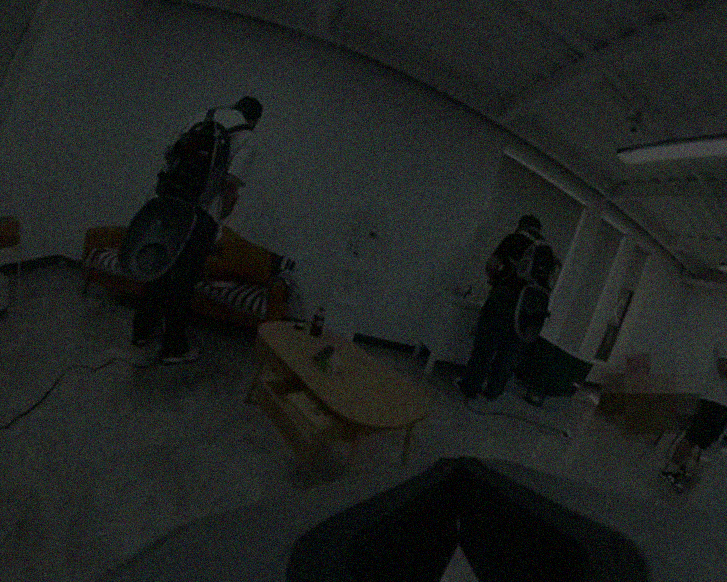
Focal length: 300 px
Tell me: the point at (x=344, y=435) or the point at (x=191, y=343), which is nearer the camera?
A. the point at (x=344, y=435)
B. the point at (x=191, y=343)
A
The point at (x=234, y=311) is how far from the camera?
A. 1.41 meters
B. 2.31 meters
B
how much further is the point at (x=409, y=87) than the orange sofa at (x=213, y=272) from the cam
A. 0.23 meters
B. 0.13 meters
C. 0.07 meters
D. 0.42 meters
D
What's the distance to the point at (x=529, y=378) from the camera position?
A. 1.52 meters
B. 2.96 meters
B
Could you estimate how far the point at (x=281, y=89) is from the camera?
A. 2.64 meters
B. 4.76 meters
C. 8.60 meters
A
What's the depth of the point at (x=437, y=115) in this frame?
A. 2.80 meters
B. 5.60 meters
A
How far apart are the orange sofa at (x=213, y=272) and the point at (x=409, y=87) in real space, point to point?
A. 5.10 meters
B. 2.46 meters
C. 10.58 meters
B
